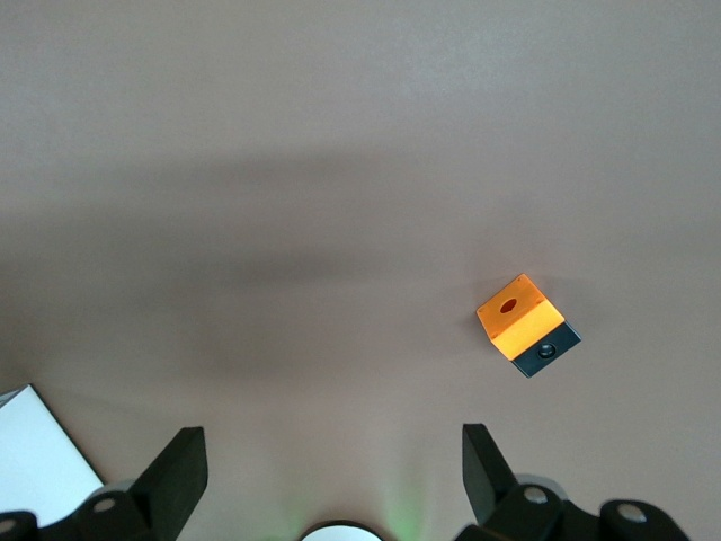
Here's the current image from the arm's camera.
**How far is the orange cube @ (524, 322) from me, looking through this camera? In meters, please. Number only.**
0.438

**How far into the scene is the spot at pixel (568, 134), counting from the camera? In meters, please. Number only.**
0.443

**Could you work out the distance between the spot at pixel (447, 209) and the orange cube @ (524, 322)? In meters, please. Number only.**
0.143

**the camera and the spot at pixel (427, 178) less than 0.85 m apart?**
yes

